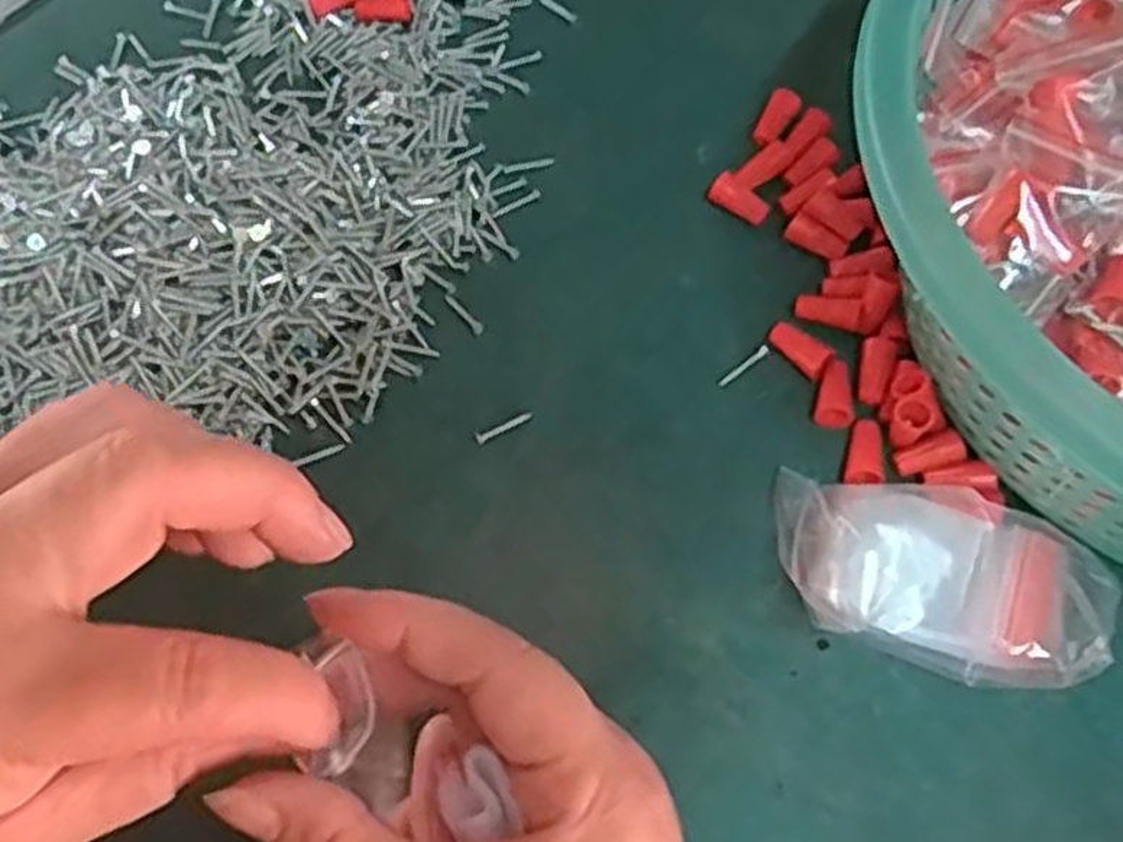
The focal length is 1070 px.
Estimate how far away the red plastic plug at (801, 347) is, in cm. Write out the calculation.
Edge pixels: (770, 329), (825, 367)
Actual span ~ 2.3 cm
Span in the image = sqrt((825 - 770)**2 + (367 - 329)**2) = 67 px
Distance = focal length * actual span / span in the image = 1070 * 2.3 / 67 = 36.7 cm
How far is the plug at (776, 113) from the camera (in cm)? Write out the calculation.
Edge pixels: (793, 91), (754, 143)
Actual span ~ 2.6 cm
Span in the image = sqrt((793 - 754)**2 + (143 - 91)**2) = 65 px
Distance = focal length * actual span / span in the image = 1070 * 2.6 / 65 = 42.8 cm
